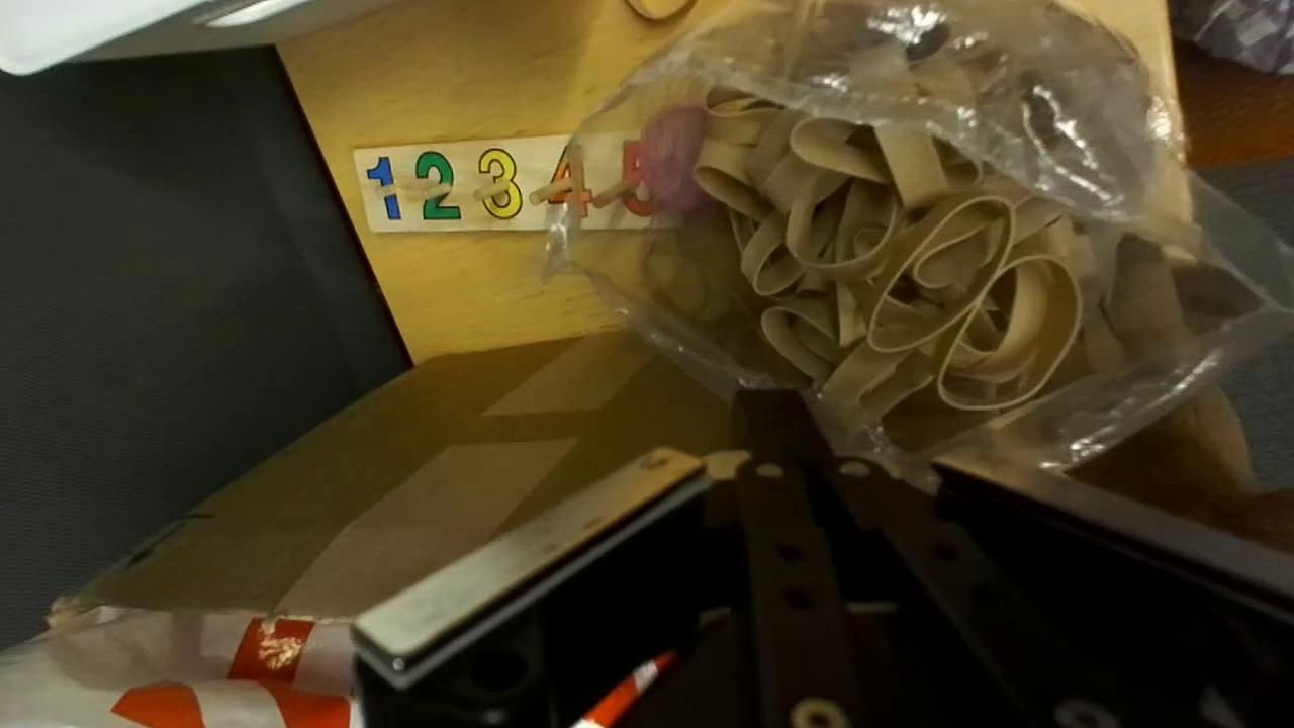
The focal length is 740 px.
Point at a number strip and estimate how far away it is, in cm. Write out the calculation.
Location: (468, 172)
Opposite edges: (510, 139), (512, 229)
Span in the image = √((512 − 510)² + (229 − 139)²) = 90 px
Actual span ≈ 5.3 cm
Depth = focal length × actual span / span in the image = 740 × 5.3 / 90 = 43.6 cm
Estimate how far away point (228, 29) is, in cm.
38.0
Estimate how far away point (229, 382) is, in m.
0.45
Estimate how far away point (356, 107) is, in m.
0.47
